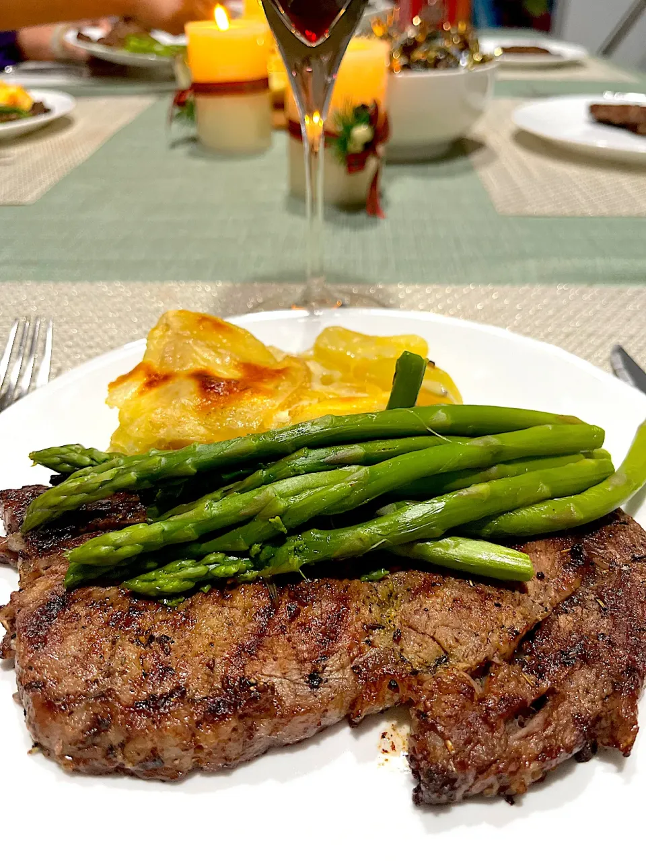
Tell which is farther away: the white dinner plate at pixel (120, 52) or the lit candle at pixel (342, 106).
The white dinner plate

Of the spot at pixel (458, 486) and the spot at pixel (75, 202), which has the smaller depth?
The spot at pixel (458, 486)

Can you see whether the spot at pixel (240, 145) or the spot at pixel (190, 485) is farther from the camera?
The spot at pixel (240, 145)

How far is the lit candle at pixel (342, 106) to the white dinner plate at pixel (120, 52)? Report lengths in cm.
48.8 centimeters

